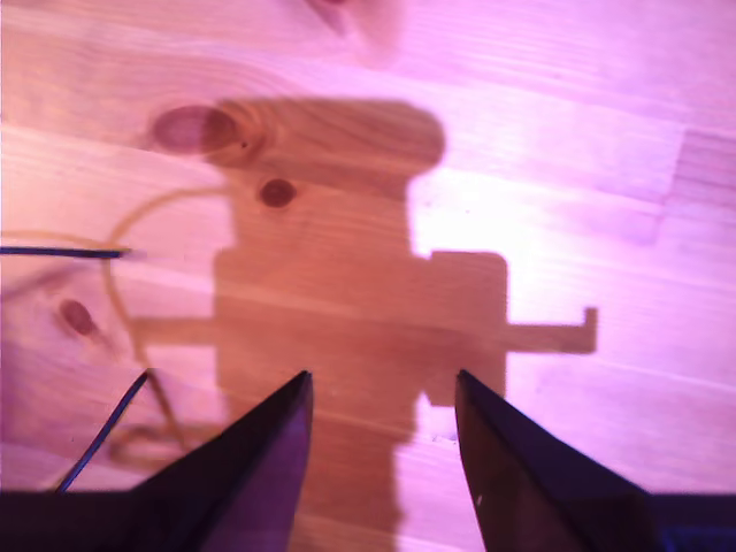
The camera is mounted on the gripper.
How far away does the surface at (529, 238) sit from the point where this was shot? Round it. 0.21 m
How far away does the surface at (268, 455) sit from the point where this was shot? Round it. 0.09 m
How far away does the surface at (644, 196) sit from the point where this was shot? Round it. 0.20 m
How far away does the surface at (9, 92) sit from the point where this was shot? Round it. 0.21 m
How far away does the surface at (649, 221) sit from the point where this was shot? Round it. 0.20 m
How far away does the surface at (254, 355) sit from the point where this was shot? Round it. 0.22 m
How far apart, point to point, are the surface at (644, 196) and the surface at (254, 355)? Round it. 0.17 m
